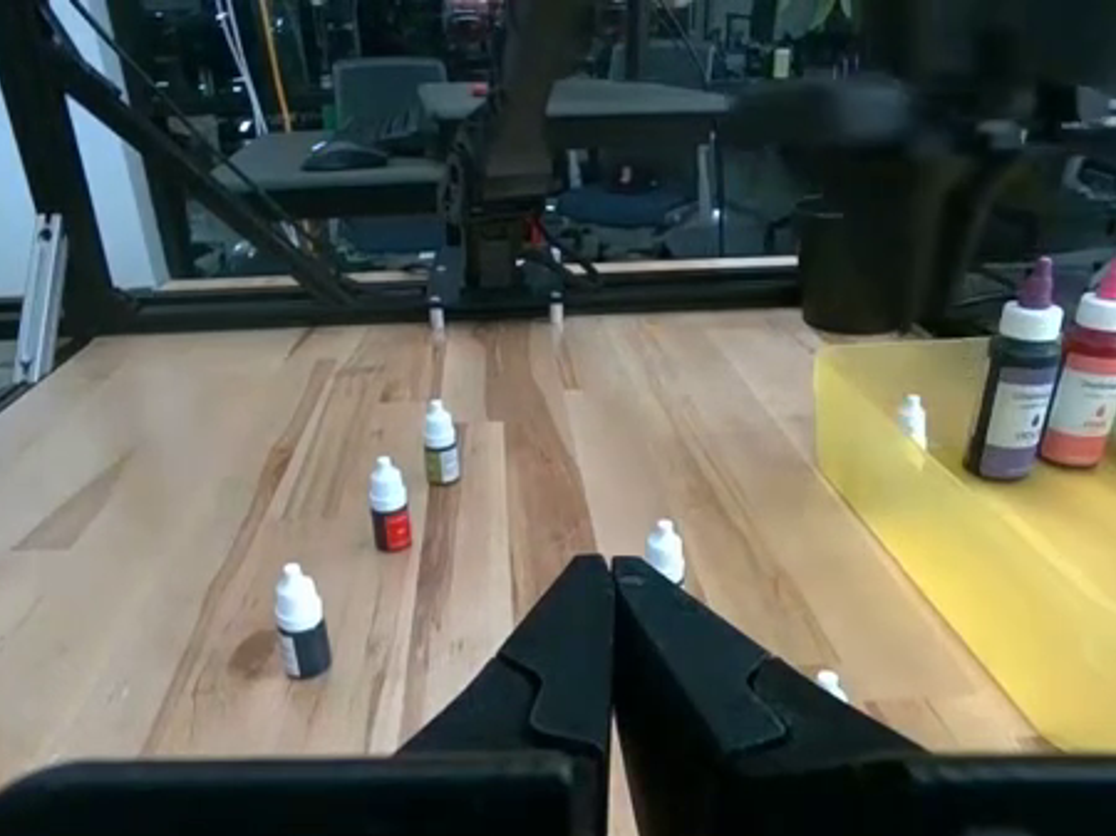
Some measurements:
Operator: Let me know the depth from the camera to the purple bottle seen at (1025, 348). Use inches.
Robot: 16.5 inches
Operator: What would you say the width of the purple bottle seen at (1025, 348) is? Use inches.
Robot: 1.3 inches
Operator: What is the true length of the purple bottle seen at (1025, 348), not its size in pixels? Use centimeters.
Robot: 12.1 centimeters
